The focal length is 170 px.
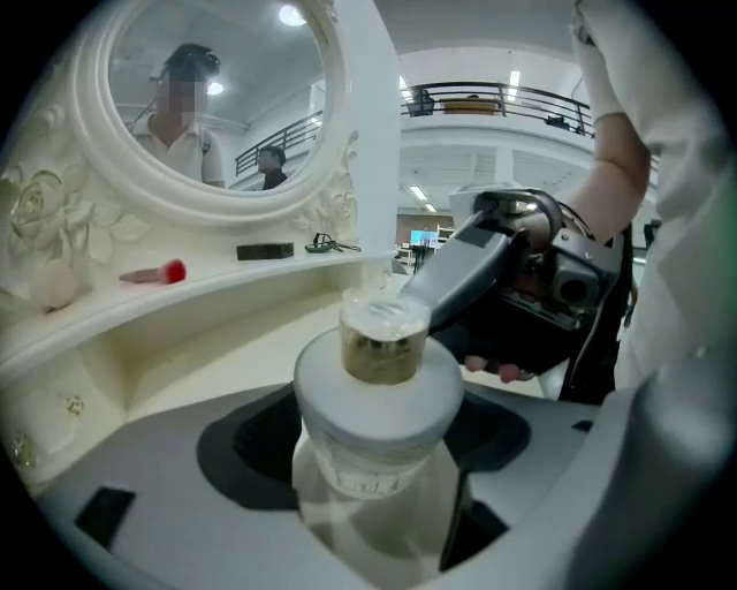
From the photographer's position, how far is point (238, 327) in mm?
200

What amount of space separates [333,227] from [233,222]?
0.238 meters

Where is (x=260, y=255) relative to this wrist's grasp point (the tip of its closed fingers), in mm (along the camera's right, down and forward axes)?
(-147, -103, 89)

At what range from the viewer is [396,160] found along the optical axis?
73.1 centimetres

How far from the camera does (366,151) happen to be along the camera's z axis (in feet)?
1.519

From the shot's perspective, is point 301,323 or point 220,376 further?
point 301,323

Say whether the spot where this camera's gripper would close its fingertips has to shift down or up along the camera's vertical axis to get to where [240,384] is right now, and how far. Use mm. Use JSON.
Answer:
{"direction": "down", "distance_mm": 27}

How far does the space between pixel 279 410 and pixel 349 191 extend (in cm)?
46.6

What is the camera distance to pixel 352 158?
0.396m

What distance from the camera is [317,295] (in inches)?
13.28

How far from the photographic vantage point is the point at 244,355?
158 millimetres

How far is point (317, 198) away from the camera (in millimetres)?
324

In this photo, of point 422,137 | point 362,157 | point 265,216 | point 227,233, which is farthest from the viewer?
point 422,137

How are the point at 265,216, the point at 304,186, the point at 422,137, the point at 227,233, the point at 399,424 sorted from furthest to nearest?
the point at 422,137 > the point at 304,186 > the point at 265,216 > the point at 227,233 > the point at 399,424

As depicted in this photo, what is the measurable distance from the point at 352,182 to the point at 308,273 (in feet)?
0.973

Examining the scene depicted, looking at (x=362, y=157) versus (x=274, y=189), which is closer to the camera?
(x=274, y=189)

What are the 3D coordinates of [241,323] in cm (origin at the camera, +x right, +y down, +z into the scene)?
(-17.9, 4.1, 20.9)

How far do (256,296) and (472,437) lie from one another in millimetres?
288

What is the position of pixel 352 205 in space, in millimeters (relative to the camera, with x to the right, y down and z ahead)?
(-43, -232, 426)

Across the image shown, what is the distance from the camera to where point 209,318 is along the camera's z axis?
175 millimetres

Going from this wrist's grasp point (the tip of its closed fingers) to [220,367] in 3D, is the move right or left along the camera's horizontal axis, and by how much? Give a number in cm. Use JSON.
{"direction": "left", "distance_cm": 15.6}

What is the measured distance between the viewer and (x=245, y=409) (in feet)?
0.205

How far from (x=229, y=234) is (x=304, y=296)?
0.169 metres

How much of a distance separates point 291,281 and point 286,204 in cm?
13.2

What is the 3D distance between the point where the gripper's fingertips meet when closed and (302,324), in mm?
160

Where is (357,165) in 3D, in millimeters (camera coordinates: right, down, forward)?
(-33, -367, 429)
